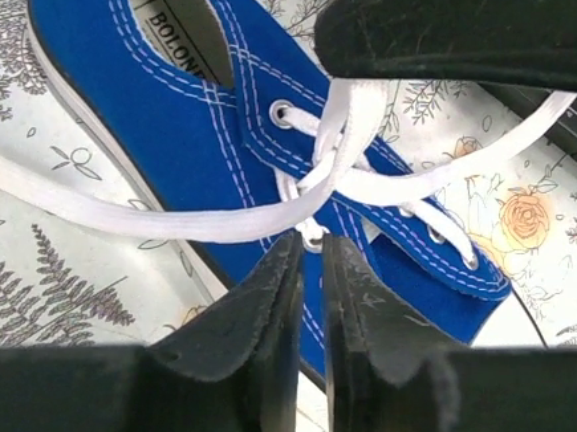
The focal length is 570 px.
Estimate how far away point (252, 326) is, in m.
0.09
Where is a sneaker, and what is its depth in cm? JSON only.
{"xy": [238, 137], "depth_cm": 17.3}
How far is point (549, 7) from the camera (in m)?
0.10
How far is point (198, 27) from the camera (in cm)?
21.8
